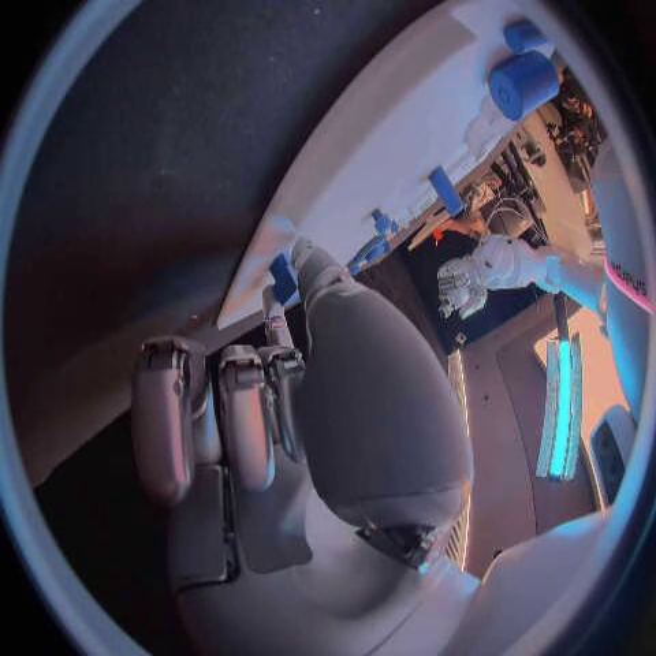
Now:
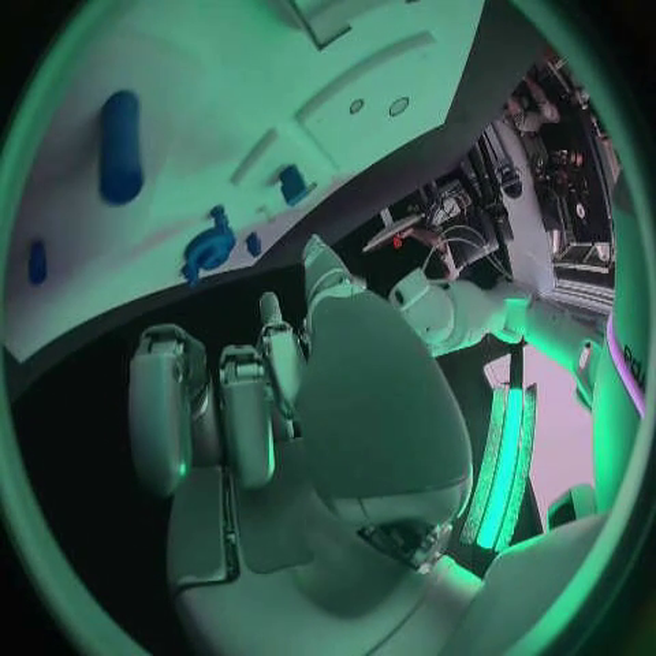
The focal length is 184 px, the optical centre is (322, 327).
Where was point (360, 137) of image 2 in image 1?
[456, 177]
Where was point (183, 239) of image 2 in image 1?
[366, 240]
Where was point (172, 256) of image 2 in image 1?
[353, 252]
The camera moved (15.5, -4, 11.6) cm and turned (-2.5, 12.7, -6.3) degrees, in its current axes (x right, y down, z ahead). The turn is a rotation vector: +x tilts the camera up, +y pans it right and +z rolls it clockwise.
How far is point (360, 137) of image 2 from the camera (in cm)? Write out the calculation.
Match in image 1: (456, 177)
Lens distortion: too large to triangulate
Depth by eye ≈ 14.2 cm
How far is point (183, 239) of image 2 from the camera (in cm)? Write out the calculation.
Match in image 1: (366, 240)
Lens distortion: too large to triangulate
Depth by eye ≈ 14.2 cm
